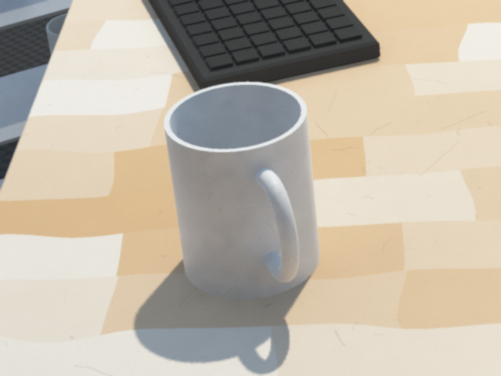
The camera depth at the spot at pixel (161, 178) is 105cm.
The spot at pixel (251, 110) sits 95cm from the camera.
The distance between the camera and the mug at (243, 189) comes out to 89cm.
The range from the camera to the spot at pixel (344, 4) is 122cm.
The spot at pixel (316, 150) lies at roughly 106cm from the camera.
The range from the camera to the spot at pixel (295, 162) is 90cm.
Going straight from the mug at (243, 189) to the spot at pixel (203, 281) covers 7cm.
